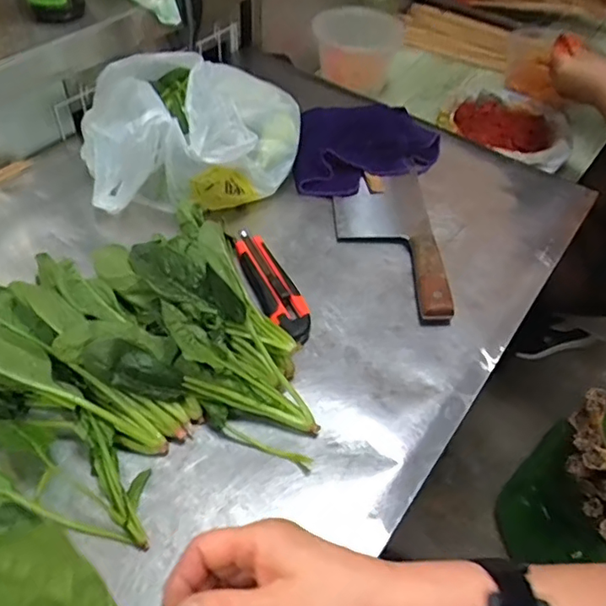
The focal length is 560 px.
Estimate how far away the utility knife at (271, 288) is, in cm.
58.5
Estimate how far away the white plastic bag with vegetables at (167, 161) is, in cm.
65.0
